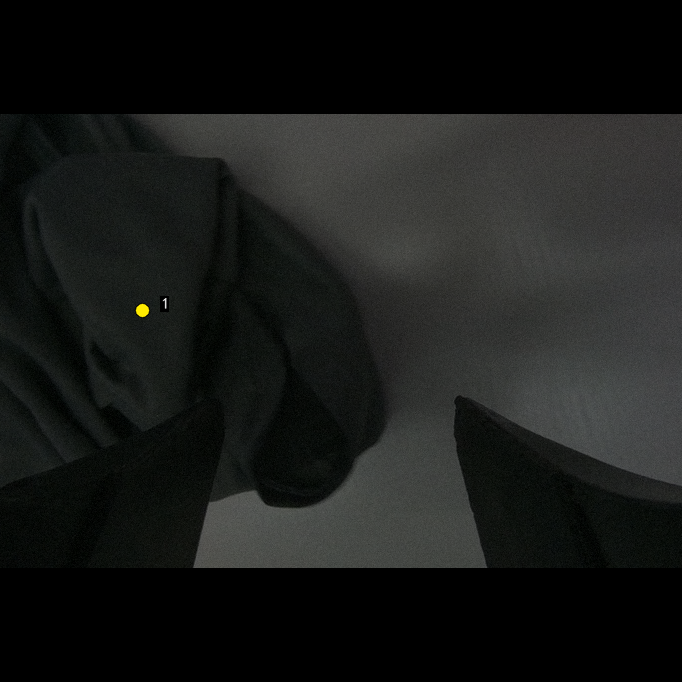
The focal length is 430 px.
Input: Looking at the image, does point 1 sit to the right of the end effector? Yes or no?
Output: no
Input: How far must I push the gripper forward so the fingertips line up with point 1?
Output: 2.4 centimetres
